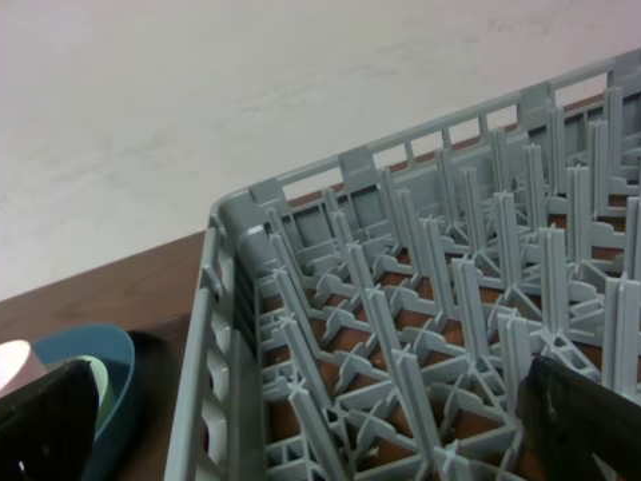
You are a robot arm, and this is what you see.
I want to add a text label beside the pink cup on its side away from the gripper. Should it go to the right or left of the pink cup? Format: JSON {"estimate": "left"}
To centre the pink cup in the next shot, should the wrist yaw left or right? Format: JSON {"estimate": "left"}
